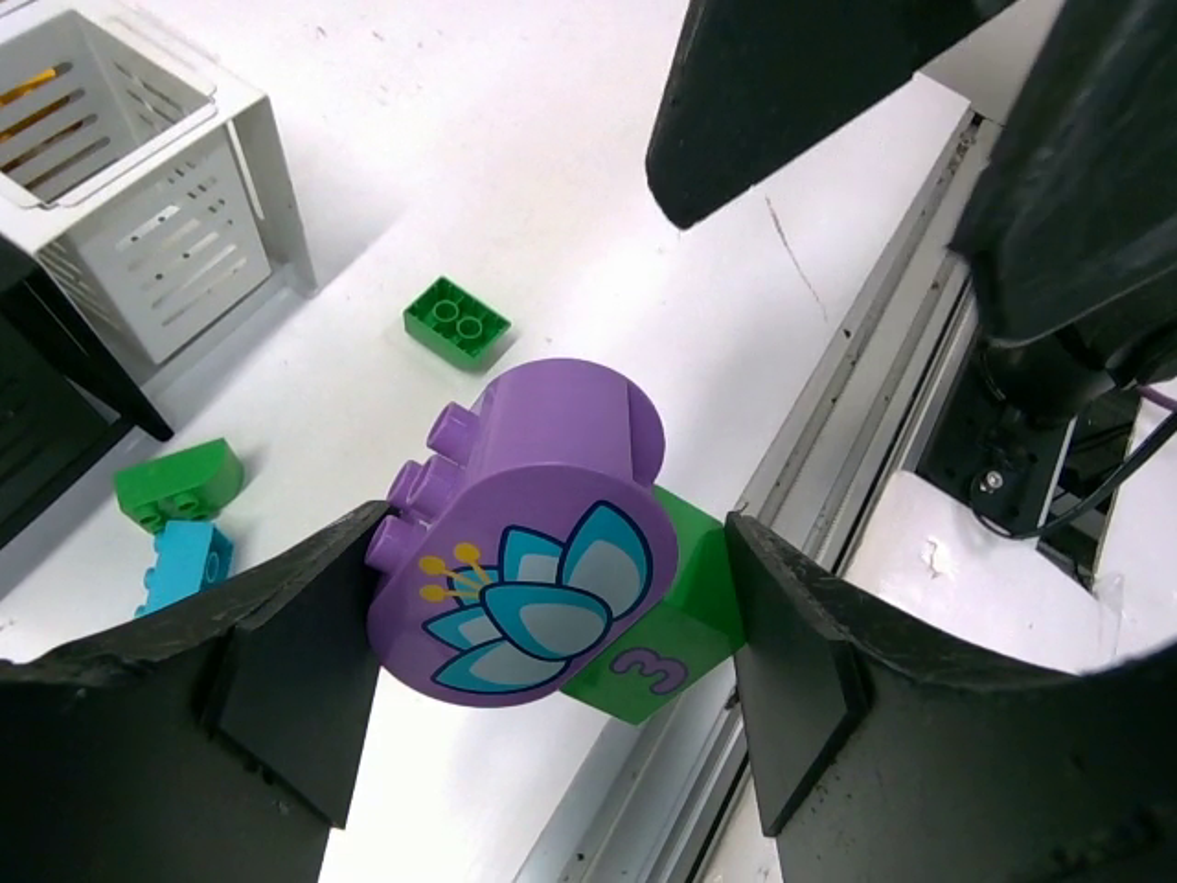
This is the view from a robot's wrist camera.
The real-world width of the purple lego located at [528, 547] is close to 1.9 in.
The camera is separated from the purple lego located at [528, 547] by 4.4 in.
